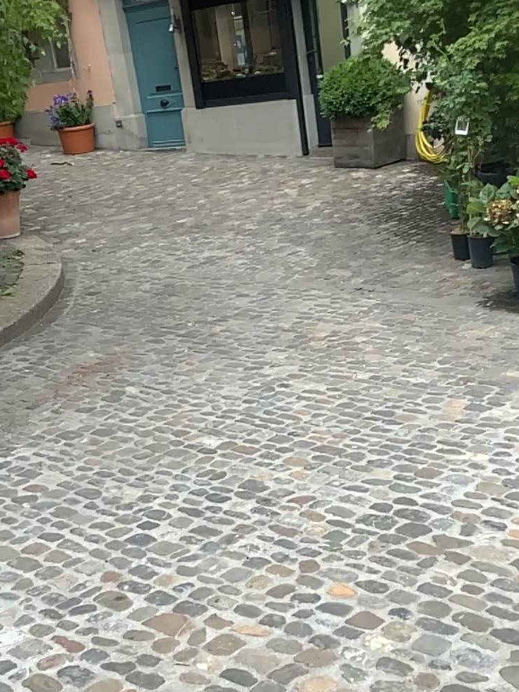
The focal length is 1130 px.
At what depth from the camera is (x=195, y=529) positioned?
391 centimetres

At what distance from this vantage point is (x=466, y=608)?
3.17 meters

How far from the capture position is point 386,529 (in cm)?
374

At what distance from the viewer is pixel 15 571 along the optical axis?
12.2 ft

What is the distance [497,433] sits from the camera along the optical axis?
4.46 metres

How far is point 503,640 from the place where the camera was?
2976 millimetres
